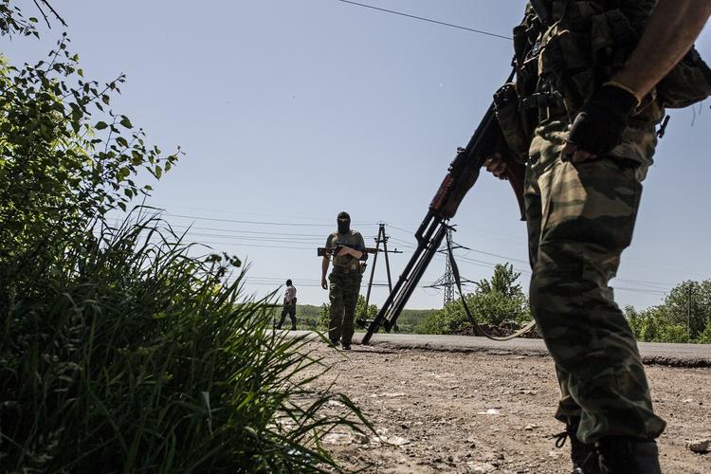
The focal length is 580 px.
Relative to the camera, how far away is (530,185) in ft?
6.42

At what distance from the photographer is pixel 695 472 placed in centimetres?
218

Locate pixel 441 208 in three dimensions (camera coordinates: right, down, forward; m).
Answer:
(0.44, -0.15, 2.97)

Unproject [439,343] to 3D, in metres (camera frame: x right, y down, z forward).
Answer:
(1.14, 1.45, 7.89)

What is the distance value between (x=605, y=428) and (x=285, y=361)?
1050mm

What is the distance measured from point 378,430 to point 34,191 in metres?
1.79

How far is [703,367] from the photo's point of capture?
5.51 meters

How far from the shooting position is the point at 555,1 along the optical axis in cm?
197

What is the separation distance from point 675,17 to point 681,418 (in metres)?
2.45

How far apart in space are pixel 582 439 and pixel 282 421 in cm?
152

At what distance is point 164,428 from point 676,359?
18.5 ft

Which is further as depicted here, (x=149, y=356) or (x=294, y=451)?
(x=294, y=451)

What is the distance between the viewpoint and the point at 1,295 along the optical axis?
5.52ft

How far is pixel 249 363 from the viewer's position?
5.98 feet

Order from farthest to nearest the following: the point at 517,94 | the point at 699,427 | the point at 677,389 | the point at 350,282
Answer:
the point at 350,282, the point at 677,389, the point at 699,427, the point at 517,94

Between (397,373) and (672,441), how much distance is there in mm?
2619

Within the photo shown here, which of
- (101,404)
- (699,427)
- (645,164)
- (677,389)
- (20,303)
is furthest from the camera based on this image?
(677,389)

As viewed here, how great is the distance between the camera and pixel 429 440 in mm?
2646

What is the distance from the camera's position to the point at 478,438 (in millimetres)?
2701

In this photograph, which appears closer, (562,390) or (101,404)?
(101,404)

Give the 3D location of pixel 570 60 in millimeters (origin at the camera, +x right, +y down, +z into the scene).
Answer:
(681, -561, 1836)

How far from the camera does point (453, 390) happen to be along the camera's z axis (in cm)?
420

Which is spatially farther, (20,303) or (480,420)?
(480,420)
